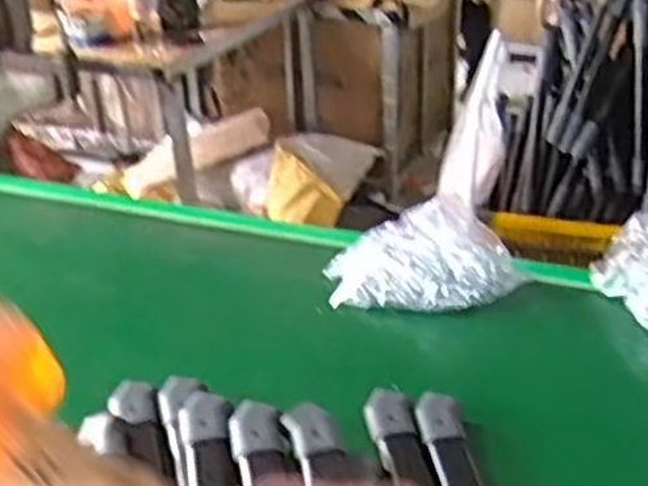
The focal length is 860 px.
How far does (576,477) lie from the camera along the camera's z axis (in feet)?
4.079

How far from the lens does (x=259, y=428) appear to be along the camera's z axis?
91.3 cm

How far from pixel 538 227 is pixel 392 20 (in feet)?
3.720

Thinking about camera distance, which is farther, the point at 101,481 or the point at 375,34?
the point at 375,34

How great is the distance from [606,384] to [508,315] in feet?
0.577

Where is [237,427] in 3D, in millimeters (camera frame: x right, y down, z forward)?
(-90, 197, 924)

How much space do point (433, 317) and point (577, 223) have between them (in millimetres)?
811

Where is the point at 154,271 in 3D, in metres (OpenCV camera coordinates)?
(-0.284, 0.050, 1.504)

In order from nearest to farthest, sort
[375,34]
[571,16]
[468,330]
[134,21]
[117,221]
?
[468,330], [117,221], [571,16], [134,21], [375,34]

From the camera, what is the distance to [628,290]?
118.8 centimetres

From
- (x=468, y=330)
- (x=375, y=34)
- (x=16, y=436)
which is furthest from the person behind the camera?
(x=375, y=34)

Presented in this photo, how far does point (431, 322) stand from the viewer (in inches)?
48.03

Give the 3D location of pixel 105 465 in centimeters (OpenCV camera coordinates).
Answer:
(-7.4, 7.7, 30.3)

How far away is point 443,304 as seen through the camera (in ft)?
3.923

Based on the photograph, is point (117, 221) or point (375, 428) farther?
point (117, 221)

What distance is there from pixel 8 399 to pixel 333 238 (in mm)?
1094

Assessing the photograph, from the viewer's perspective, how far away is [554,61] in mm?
1966

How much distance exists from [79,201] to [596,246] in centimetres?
110.5

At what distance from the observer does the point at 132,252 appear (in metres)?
1.535

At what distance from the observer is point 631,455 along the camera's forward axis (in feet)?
3.970

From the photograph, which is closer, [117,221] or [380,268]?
[380,268]

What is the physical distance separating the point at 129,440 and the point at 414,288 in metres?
0.443

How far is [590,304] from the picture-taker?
1.231 m
